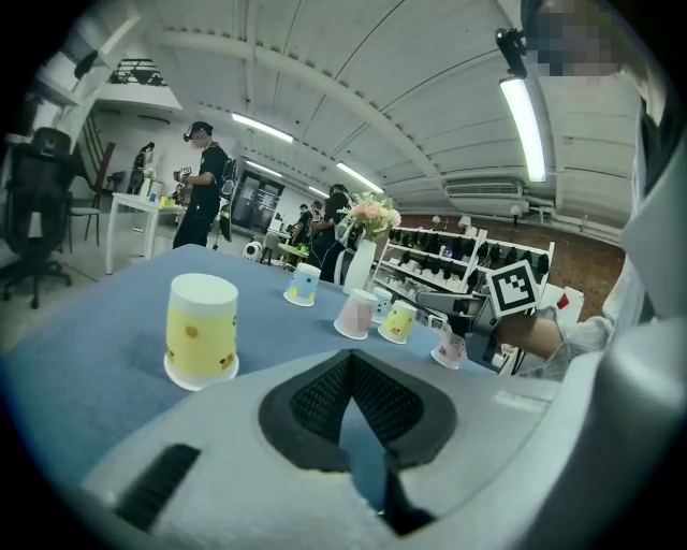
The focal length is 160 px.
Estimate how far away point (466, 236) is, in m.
2.179
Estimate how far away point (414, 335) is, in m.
0.430
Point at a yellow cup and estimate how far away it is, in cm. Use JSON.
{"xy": [394, 329], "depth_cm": 34.4}
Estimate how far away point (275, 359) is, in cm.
17.1
